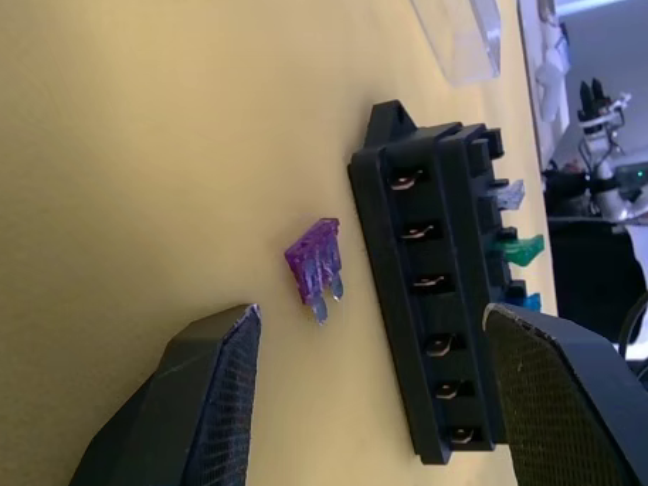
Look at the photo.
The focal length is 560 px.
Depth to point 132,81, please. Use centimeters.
8.6cm.
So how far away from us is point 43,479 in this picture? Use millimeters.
66mm.
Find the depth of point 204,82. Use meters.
0.101m.
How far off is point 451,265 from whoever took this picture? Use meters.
0.150m.
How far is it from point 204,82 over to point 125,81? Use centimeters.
1.8cm.
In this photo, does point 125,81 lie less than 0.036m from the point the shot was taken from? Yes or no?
No.
